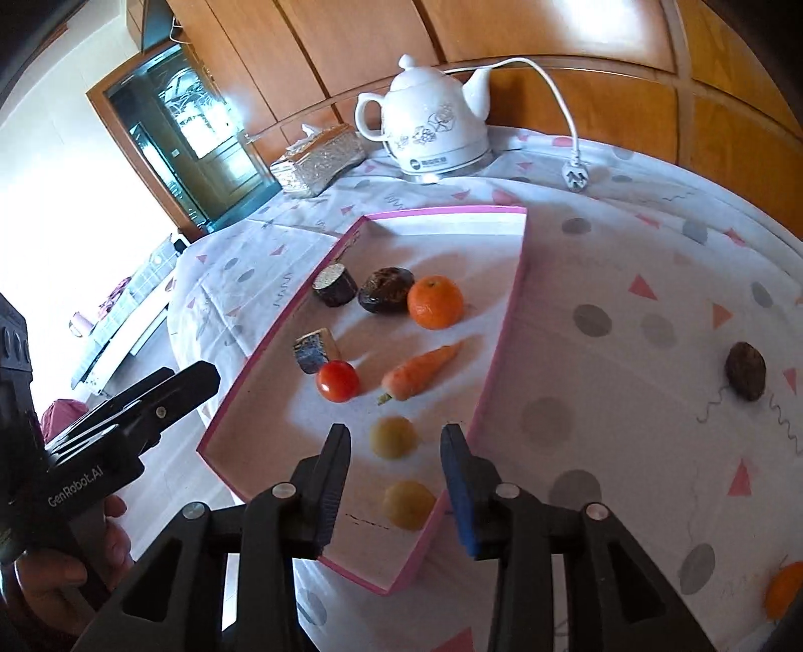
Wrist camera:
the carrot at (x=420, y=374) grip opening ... 2.0 centimetres.
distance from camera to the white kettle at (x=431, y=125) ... 32.3 centimetres.
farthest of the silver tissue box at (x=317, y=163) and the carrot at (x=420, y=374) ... The silver tissue box.
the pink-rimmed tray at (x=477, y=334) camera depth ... 21.0 centimetres.
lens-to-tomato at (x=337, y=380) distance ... 20.2 centimetres.
